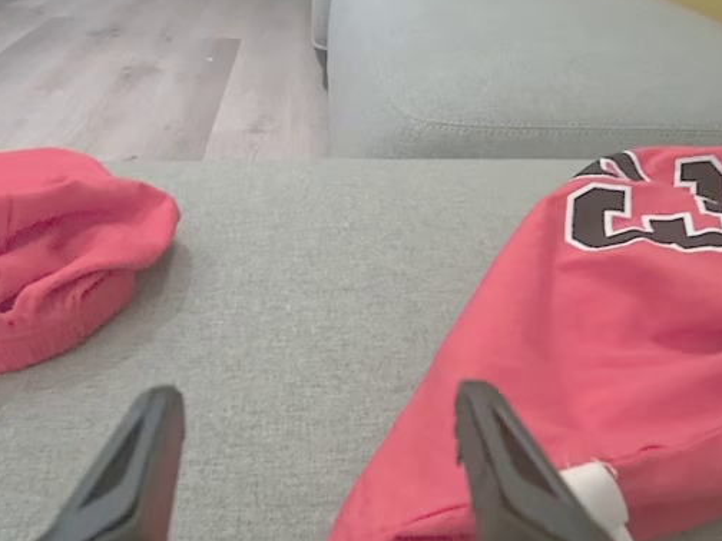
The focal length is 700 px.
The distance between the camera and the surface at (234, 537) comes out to 20.9 cm.
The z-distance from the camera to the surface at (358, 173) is 45.4 cm.
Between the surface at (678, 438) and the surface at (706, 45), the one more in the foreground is the surface at (678, 438).
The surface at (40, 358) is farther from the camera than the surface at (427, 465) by 7.6 cm.
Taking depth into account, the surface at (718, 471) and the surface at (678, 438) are 1.4 cm apart.
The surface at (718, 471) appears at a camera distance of 19.7 cm.
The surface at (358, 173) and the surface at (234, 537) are 28.7 cm apart.
